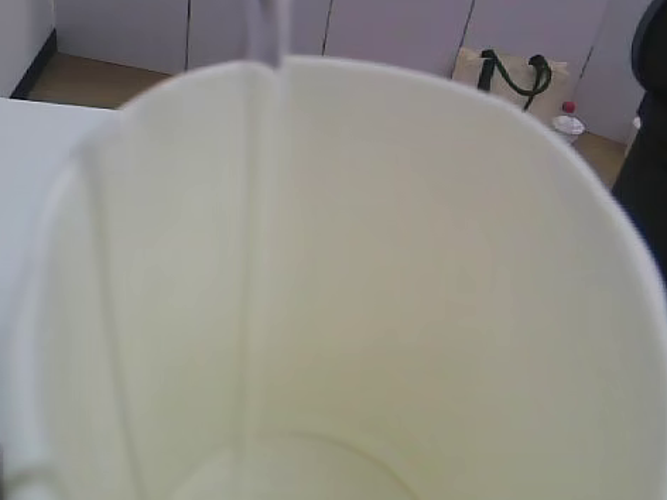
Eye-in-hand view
i need the depth for the surface at [122, 6]
Answer: 196 centimeters
Is the surface at [626, 19] more in the foreground than the surface at [3, 329]?
Answer: no
Looking at this photo, is the surface at [595, 143] farther from the camera than the surface at [61, 26]?
Answer: yes
What distance is there between the surface at [61, 26] and the surface at [393, 58]?
Answer: 99 centimeters
Range to the surface at [393, 58]?
Answer: 210 centimeters
the depth at the surface at [228, 51]?
Answer: 206 centimeters
Roughly how far is the surface at [122, 6] from the surface at [626, 19] in the actual scene?
Answer: 148 centimeters
